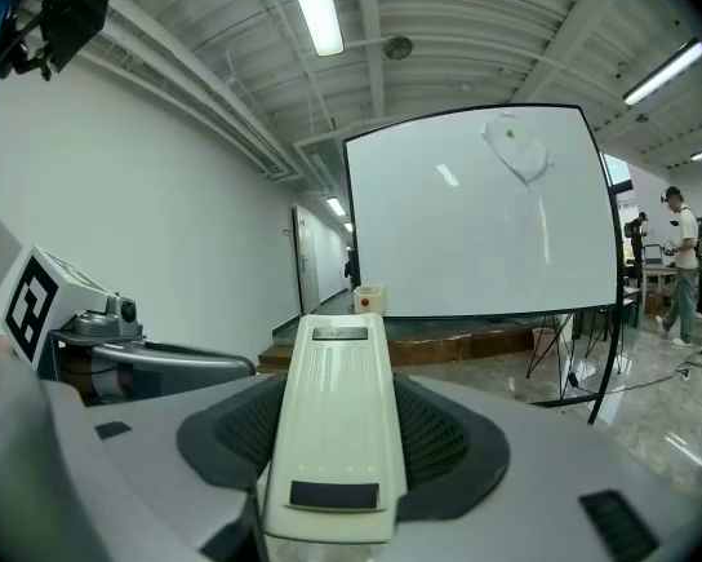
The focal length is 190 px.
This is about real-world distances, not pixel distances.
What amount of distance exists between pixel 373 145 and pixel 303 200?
3249mm

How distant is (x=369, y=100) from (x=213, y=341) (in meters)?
2.980

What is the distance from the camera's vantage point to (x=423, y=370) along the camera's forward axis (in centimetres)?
188.3

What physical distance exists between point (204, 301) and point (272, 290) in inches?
45.32

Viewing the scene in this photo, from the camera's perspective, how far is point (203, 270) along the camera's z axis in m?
1.475

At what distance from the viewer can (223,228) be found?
1.744 metres

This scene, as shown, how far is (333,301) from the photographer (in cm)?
448.7

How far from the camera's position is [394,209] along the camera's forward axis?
0.819 m

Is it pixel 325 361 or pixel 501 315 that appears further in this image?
pixel 501 315

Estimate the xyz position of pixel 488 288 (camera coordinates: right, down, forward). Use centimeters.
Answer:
(54.6, 3.3, 69.5)

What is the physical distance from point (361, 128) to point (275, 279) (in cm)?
226.5

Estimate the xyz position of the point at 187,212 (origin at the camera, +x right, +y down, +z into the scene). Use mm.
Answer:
(-1379, -578, 1297)

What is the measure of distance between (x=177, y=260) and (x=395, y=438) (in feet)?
5.923

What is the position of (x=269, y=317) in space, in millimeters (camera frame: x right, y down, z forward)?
(-1093, 490, 2468)

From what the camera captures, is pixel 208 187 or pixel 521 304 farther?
pixel 208 187

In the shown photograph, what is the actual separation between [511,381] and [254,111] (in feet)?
11.787

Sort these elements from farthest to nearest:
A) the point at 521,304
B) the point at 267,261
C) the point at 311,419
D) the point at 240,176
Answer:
the point at 267,261 → the point at 240,176 → the point at 521,304 → the point at 311,419

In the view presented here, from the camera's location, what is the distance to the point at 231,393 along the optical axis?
2.50 inches

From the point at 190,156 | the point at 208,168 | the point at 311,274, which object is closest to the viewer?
the point at 190,156

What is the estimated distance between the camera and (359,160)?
0.856 metres

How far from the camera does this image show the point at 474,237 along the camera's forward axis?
70.0 centimetres

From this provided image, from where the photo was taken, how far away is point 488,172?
641 millimetres

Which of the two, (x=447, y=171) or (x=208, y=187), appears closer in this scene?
(x=447, y=171)
